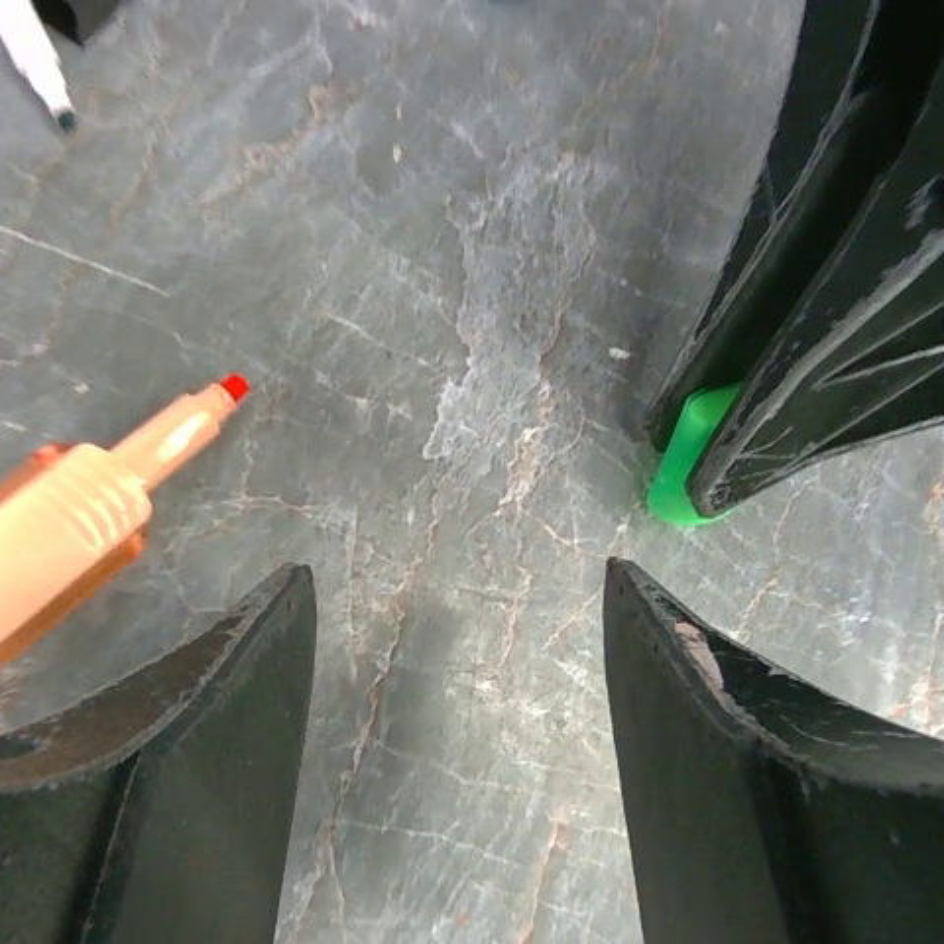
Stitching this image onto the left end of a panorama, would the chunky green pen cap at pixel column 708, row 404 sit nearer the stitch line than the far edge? Yes.
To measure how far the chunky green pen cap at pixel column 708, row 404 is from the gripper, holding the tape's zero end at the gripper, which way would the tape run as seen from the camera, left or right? Right.
